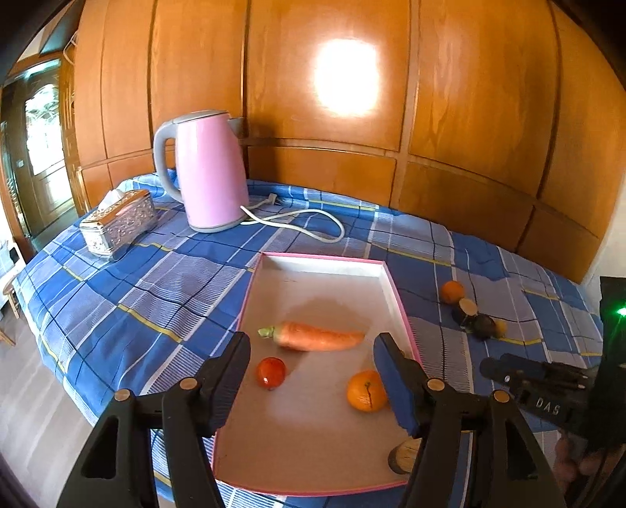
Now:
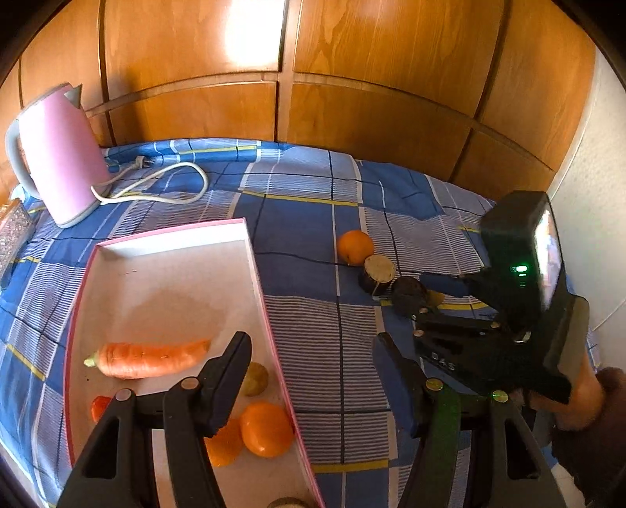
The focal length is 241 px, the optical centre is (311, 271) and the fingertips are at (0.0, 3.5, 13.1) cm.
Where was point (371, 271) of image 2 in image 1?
[463, 308]
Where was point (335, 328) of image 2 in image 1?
[439, 341]
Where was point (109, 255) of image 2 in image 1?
[270, 264]
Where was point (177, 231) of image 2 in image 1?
[330, 260]
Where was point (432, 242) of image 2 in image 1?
[500, 296]
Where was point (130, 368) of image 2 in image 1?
[309, 340]
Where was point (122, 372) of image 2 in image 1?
[299, 342]
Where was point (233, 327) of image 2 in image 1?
[378, 329]
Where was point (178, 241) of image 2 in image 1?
[330, 267]
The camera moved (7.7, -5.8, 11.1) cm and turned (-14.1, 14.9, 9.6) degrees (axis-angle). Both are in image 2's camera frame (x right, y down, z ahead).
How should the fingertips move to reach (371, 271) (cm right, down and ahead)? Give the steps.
Match in image 1: (463, 308)
Lens distortion: too large to triangulate
Depth ~ 23.4 cm
Right of the camera ~ 6.0 cm
Down from the camera ~ 0.0 cm
From the fingertips = (right, down, depth) - fingertips = (6.0, 0.0, 23.4) - (0.0, 3.5, 13.1) = (6.0, -3.5, 10.3) cm
Between the fingers? no
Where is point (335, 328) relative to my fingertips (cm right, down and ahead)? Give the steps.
Match in image 1: (439, 341)
Lens distortion: too large to triangulate
Depth ~ 21.2 cm
Right of the camera = (x - centre x) * depth / focal length = (335 - 311) * 21.2 / 241 = 2.1 cm
Down from the camera = (y - centre y) * depth / focal length = (328 - 271) * 21.2 / 241 = 5.0 cm
From the fingertips = (right, down, depth) - fingertips = (2.1, 5.0, 21.2) - (0.0, 3.5, 13.1) = (2.1, 1.5, 8.1) cm
Between the fingers? no
